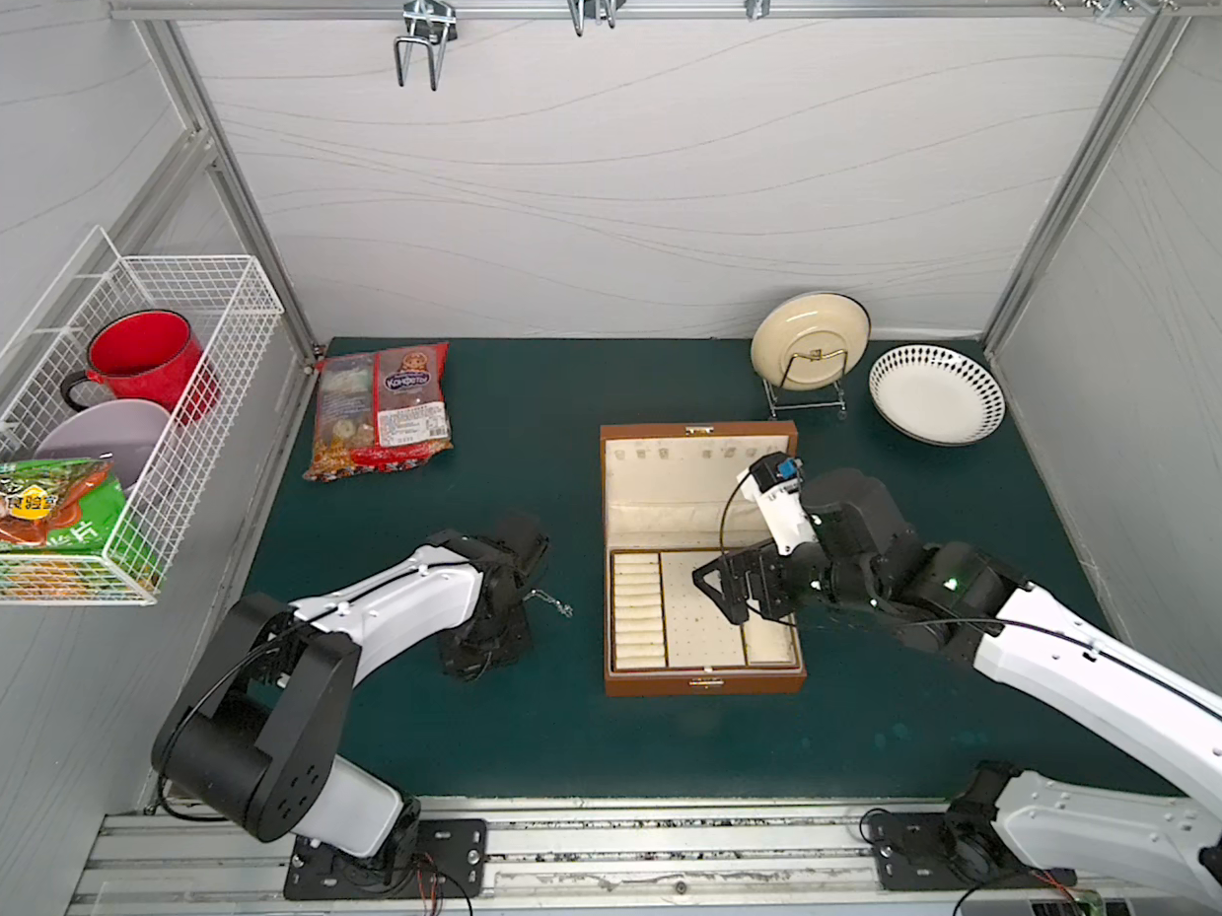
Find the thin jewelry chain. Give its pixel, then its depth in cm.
(568, 611), 93.0 cm
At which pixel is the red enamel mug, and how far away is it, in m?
(151, 353), 0.666 m
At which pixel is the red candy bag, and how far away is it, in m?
(380, 409), 1.081 m
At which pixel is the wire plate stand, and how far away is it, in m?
(837, 405), 1.121 m
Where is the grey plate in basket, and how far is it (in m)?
(134, 426), 0.639 m
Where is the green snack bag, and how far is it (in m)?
(64, 506), 0.542 m
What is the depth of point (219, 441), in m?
0.692
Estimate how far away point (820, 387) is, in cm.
110.4
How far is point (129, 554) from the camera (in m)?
0.567
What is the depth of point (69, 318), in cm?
70.1
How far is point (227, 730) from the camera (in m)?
0.449
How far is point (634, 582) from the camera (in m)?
0.890
